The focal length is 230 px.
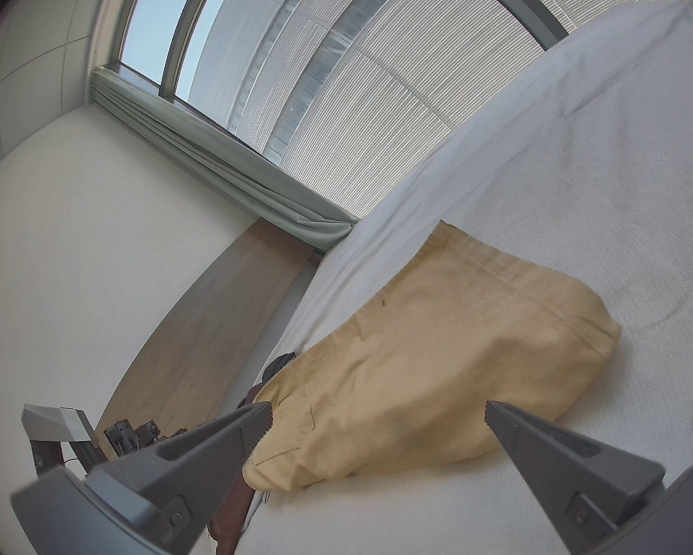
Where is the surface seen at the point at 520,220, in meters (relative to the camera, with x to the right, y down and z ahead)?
(0.170, -0.059, 0.187)

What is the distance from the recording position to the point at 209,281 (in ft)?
3.407

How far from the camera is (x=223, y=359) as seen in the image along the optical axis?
2.923ft

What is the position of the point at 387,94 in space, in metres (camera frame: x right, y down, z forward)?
(0.159, -0.821, 0.867)

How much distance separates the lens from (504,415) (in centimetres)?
6.4

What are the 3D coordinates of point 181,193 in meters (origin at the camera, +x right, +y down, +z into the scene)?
(-1.004, -0.507, 1.212)

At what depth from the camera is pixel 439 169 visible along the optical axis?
0.563 m

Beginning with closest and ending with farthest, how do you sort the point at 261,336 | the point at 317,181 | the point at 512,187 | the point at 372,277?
1. the point at 512,187
2. the point at 372,277
3. the point at 261,336
4. the point at 317,181

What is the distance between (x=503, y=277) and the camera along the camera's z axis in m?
0.152

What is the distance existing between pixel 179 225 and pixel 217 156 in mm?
430

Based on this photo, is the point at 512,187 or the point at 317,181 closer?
the point at 512,187

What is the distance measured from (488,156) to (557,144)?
0.529 feet

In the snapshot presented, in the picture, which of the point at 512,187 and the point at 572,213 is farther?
the point at 512,187

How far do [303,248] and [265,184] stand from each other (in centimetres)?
43.6

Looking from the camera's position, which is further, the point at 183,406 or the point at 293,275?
the point at 293,275

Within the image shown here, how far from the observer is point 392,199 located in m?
0.844

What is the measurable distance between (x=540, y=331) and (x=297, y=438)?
0.272 m

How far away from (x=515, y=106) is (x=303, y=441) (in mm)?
738

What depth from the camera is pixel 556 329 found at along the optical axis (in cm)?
8.3

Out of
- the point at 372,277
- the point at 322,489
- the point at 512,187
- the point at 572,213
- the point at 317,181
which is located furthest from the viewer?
the point at 317,181

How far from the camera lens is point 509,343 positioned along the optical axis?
101 millimetres

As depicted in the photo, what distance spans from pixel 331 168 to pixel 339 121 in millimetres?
259

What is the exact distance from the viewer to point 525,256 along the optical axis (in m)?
0.158
